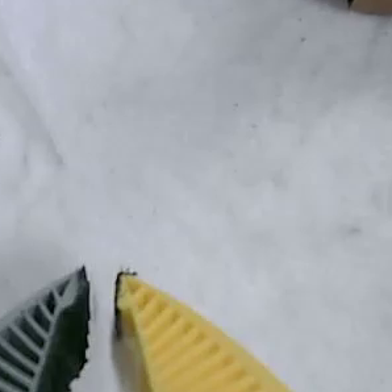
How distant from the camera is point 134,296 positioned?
126 millimetres

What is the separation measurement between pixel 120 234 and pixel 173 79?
0.058 metres

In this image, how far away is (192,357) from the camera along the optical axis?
0.106 m

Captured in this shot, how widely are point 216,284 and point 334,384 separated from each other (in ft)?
0.145

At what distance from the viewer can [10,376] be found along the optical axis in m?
0.098

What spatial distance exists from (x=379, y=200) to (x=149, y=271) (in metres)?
0.078

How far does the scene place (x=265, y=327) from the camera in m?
0.187

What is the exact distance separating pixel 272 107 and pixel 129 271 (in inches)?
2.94

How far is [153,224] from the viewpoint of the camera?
194mm

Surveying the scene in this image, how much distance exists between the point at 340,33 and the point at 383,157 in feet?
0.154

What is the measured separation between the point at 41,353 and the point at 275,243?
0.105 m

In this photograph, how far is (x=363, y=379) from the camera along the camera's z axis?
18.4 cm

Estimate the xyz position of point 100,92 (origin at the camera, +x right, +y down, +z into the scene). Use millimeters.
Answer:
(-33, -36, 206)

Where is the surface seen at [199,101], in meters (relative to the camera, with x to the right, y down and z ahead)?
(0.001, -0.033, 0.207)

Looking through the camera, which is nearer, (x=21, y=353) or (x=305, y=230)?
(x=21, y=353)

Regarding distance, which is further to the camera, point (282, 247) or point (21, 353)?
point (282, 247)

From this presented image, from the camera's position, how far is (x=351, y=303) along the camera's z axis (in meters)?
0.190

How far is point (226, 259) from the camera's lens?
192 mm

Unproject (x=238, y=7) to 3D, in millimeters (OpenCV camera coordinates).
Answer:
(15, -68, 215)

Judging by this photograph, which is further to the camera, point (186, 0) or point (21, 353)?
point (186, 0)

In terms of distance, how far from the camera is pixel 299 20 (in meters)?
0.215
